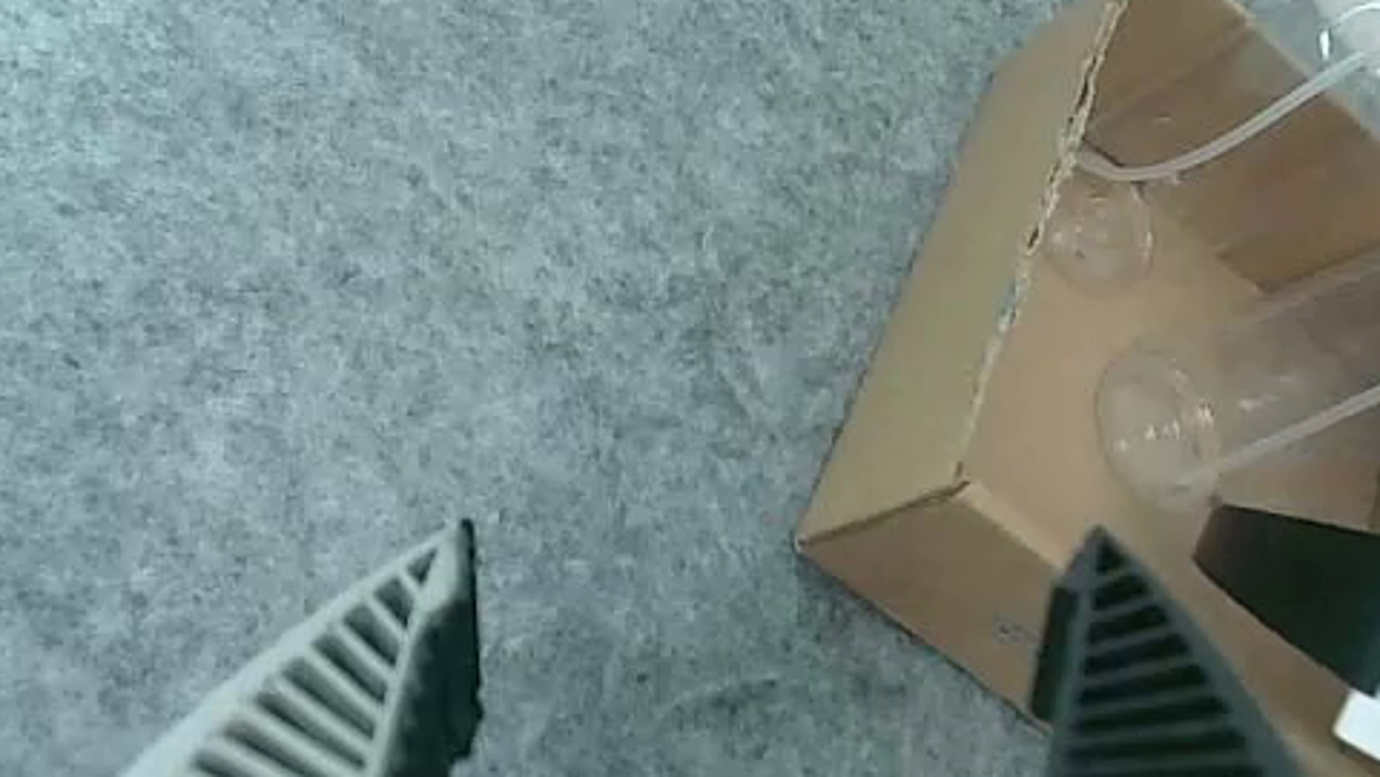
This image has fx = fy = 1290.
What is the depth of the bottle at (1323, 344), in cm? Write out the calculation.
Real size ≈ 4.5 cm
Edge pixels: (1306, 278), (1353, 455)
Size in the image = sqrt((1353 - 1306)^2 + (455 - 278)^2) = 183 px
Distance from the camera = focal length * real size / size in the image = 1290 * 4.5 / 183 = 31.7 cm
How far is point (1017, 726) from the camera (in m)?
0.287
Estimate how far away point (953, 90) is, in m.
0.329
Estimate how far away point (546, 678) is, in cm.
24.4
